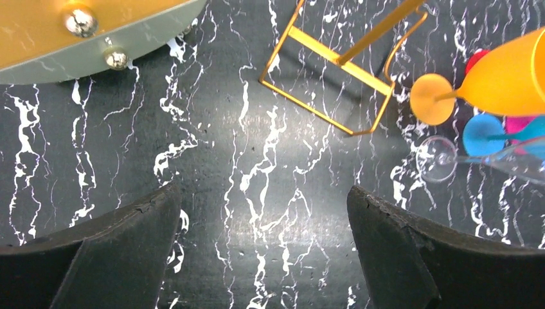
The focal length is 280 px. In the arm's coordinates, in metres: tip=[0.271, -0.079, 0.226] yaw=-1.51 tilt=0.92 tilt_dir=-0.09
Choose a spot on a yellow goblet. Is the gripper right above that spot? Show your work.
Yellow goblet: at (502, 88)
Where the gripper would land: (234, 175)
Error right in the picture ≈ 0.251 m
Error up in the picture ≈ 0.088 m
Picture right, in the arm's axes = (cos(yaw), sin(yaw)) = (cos(-1.51), sin(-1.51)) = (0.061, -0.998)
Picture up, in the arm's axes = (-sin(yaw), cos(yaw)) = (0.998, 0.061)
Move = error right · picture right + error up · picture up = 0.251 · (0.061, -0.998) + 0.088 · (0.998, 0.061) = (0.103, -0.245) m
Goal = tip + move = (0.271, -0.079) + (0.103, -0.245) = (0.374, -0.324) m
Distance to move = √(0.103² + (-0.245)²) = 0.266 m
Lined up (within 0.02 m)? 0.266 ≥ 0.02, so no
